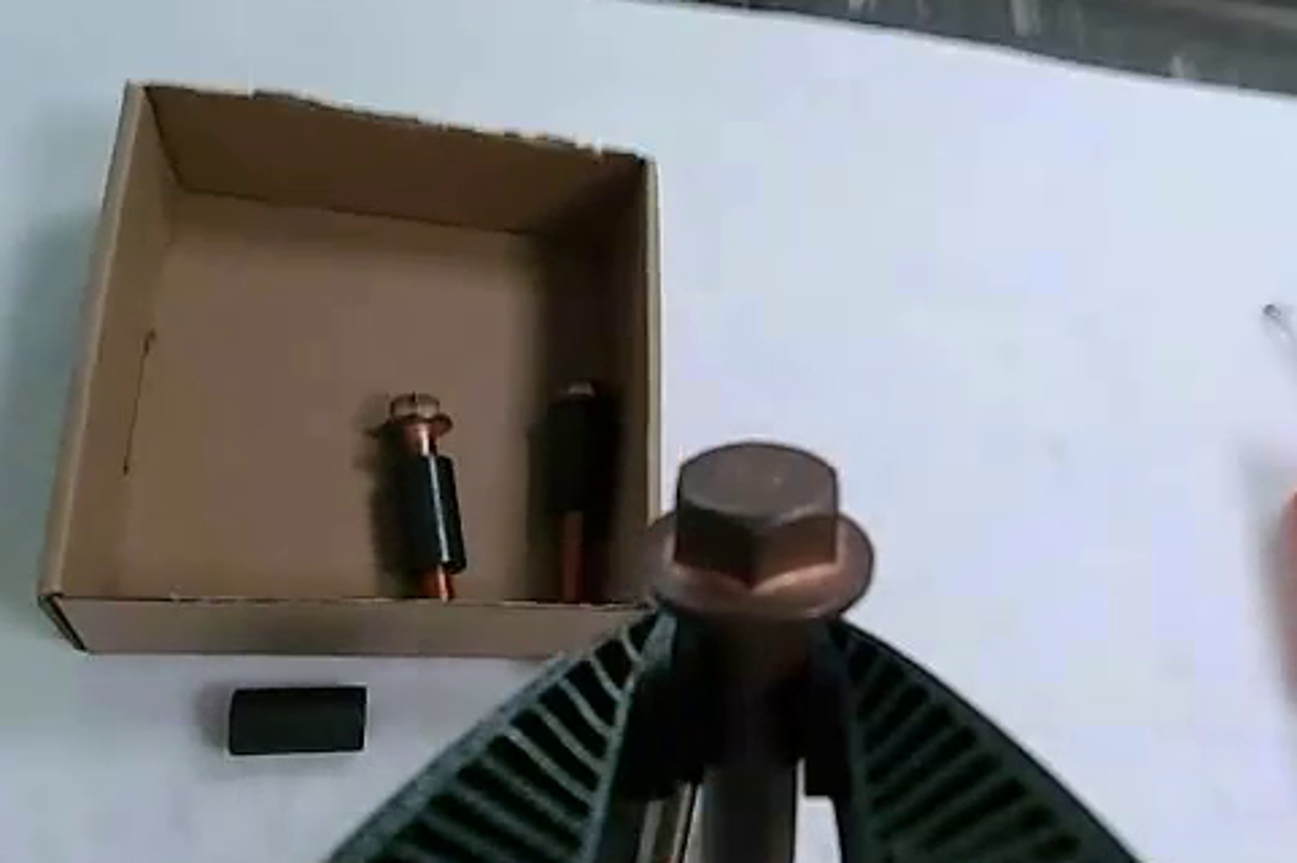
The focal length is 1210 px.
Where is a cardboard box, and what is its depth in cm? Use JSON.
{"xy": [106, 360], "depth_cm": 35.0}
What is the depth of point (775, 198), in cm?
49.3
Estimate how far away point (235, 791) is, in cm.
33.8
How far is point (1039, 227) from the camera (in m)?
0.534
